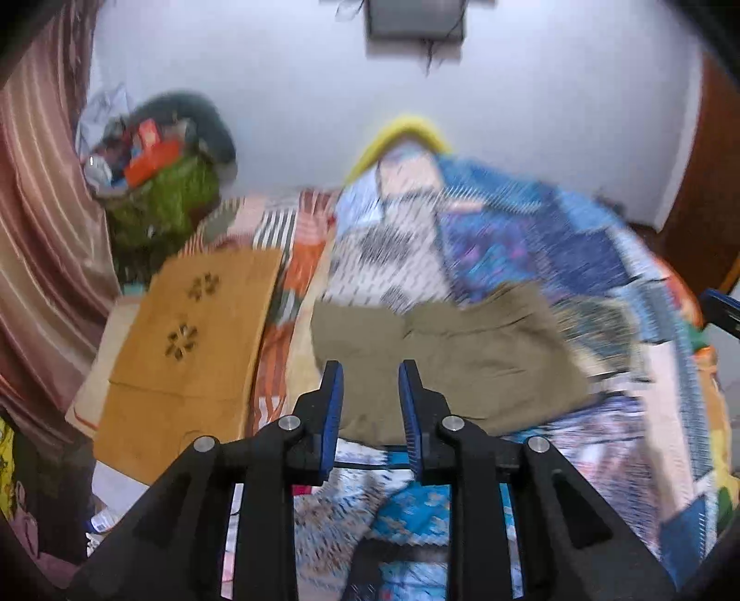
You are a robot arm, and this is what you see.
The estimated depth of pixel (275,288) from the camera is 20.5 inches.
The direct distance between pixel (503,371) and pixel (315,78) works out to 50.6 inches.
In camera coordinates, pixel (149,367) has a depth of 15.0 inches.
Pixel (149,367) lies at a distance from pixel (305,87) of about 47.6 inches.
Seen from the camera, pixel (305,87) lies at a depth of 38.2 inches.
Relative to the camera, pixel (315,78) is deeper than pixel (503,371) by 25.7 inches.
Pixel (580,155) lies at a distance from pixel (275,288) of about 66.7 inches.
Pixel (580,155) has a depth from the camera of 44.6 inches.
